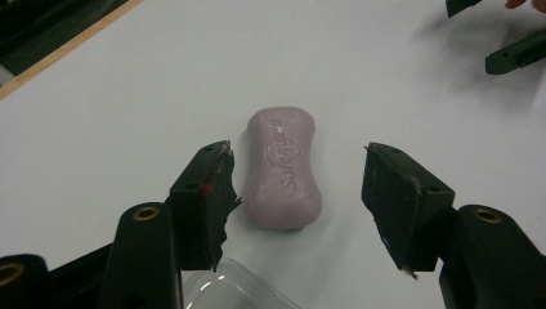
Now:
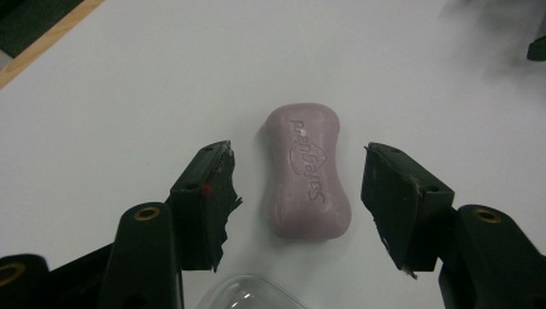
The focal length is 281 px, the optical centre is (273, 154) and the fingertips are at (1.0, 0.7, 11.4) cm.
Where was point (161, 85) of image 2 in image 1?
[157, 92]
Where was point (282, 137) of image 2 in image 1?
[261, 133]
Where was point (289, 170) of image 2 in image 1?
[264, 161]
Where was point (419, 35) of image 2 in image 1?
[392, 54]
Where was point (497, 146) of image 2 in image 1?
[462, 149]
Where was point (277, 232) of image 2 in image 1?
[252, 218]
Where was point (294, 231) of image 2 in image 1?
[267, 217]
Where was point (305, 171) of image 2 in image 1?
[280, 162]
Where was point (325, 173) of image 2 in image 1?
[297, 164]
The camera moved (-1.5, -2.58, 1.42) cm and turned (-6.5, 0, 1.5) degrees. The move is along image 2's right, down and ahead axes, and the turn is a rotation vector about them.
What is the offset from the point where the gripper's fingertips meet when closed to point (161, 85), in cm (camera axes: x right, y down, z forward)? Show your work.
In image 1: (157, 92)
Lens distortion: small
Without the rotation = (157, 92) rotated by (6.5, 0, -1.5) degrees = (151, 61)
Shift in y = 61 - 85 = -24 px
Pixels from centre = 61 - 154 = -93 px
Depth = (focal length × move down - pixels from centre × move ahead) / shift = (281 × (-2.58) - (-93) × 1.42) / (-24) = (-724.98 - (-132.06)) / (-24) = -592.92 / (-24) = 24.7 cm
Right of the camera = (x - centre x) × depth / focal length = (161 - 273) × 24.7 / 281 = -9.8 cm
Down from the camera = (y - centre y) × depth / focal length = (85 - 154) × 24.7 / 281 = -6.1 cm
Offset = (right, down, depth) - fingertips = (-9.8, -6.1, 24.7) - (1.0, 0.7, 11.4) = (-10.8, -6.8, 13.3) cm
Is that point where the fingertips would close? no
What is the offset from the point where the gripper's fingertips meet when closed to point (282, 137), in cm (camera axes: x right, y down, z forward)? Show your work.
In image 1: (261, 133)
Lens distortion: small
Without the rotation = (261, 133) rotated by (6.5, 0, -1.5) degrees = (260, 101)
Shift in y = 101 - 137 = -36 px
Pixels from centre = 101 - 154 = -53 px
Depth = (focal length × move down - pixels from centre × move ahead) / shift = (281 × (-2.58) - (-53) × 1.42) / (-36) = (-724.98 - (-75.26)) / (-36) = -649.72 / (-36) = 18.0 cm
Right of the camera = (x - centre x) × depth / focal length = (282 - 273) × 18.0 / 281 = 0.6 cm
Down from the camera = (y - centre y) × depth / focal length = (137 - 154) × 18.0 / 281 = -1.1 cm
Offset = (right, down, depth) - fingertips = (0.6, -1.1, 18.0) - (1.0, 0.7, 11.4) = (-0.4, -1.8, 6.6) cm
Is that point where the fingertips would close? no
